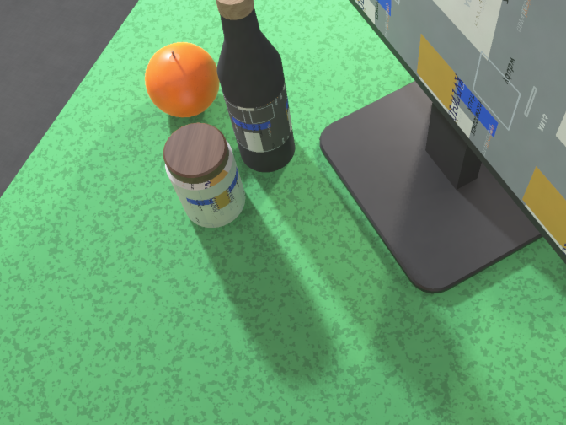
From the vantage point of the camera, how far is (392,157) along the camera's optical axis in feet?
2.373

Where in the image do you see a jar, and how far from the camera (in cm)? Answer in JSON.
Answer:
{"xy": [204, 174], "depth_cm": 62.7}

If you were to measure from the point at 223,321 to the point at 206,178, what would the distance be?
0.463 ft

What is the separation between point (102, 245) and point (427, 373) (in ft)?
1.143

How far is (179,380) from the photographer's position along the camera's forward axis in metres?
0.647

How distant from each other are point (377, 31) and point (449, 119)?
118 millimetres

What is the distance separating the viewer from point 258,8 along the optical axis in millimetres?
852

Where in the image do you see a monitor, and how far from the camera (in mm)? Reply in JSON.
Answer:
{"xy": [535, 132], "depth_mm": 491}

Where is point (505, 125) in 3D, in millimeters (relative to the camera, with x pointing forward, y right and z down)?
(524, 167, -65)

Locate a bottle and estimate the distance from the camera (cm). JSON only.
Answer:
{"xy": [254, 89], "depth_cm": 61.9}

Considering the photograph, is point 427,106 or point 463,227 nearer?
point 463,227

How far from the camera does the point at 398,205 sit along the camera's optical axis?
27.44 inches

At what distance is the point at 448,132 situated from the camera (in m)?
0.650

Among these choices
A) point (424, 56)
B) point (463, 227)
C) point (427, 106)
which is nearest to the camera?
point (424, 56)

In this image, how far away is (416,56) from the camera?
610 millimetres

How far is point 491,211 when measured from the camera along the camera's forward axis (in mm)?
684

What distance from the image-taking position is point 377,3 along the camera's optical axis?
2.072ft

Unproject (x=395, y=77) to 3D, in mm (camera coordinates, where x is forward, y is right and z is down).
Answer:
(783, 126, -152)

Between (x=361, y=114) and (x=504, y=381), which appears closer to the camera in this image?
(x=504, y=381)

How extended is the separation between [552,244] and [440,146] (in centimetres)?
17.2
